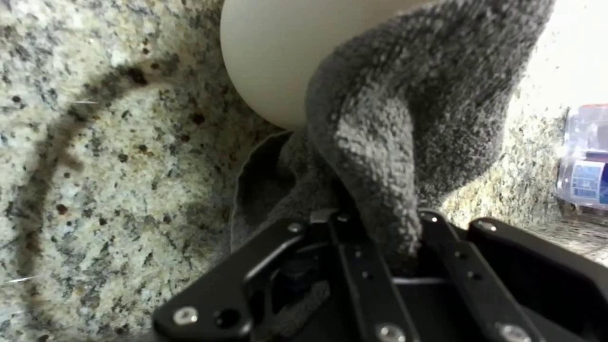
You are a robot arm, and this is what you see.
Measured from the camera, the point at (287, 248) is 11.0 cm away.
In camera coordinates, the point at (490, 99) has a depth of 12.0 cm.
The distance between the camera and the point at (538, 251) comes out to 10.6 cm.
From the lens, the point at (77, 223) is about 19.6 cm away.
